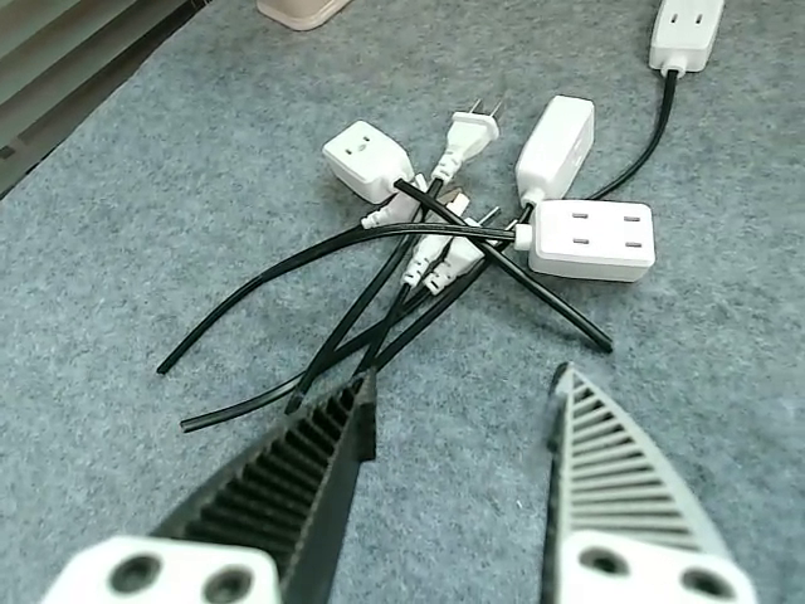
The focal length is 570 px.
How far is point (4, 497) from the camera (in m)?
0.272
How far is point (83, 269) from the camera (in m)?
0.344
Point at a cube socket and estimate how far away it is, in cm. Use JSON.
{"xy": [366, 156], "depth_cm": 29.8}
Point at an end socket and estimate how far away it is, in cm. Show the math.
Location: (686, 25)
Endpoints: (653, 26), (712, 43)
Span in pixels = √((712 − 653)² + (43 − 26)²) = 61 px
Physical span ≈ 3.4 cm
Depth = focal length × physical span / span in pixels = 570 × 3.4 / 61 = 31.8 cm
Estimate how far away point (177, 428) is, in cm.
27.2
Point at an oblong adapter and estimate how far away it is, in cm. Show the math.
Location: (554, 137)
Endpoints: (530, 138), (580, 165)
Span in pixels = √((580 − 530)² + (165 − 138)²) = 57 px
Physical span ≈ 3.0 cm
Depth = focal length × physical span / span in pixels = 570 × 3.0 / 57 = 30.0 cm
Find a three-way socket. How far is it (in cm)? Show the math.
Location: (590, 240)
Endpoints: (516, 236), (653, 243)
Span in pixels = √((653 − 516)² + (243 − 236)²) = 137 px
Physical span ≈ 5.7 cm
Depth = focal length × physical span / span in pixels = 570 × 5.7 / 137 = 23.7 cm
